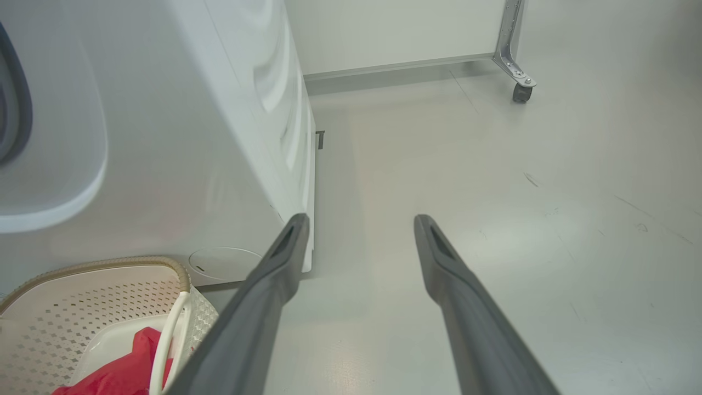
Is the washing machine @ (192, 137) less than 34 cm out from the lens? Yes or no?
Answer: yes
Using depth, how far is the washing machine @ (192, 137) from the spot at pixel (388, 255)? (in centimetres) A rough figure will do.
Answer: approximately 31 cm
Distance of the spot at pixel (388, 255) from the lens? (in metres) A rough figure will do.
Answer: approximately 0.43 m
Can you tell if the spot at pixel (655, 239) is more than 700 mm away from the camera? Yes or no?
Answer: no
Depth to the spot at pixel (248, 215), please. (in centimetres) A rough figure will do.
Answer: approximately 29 cm
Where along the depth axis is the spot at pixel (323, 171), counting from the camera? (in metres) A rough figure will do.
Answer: approximately 0.59 m
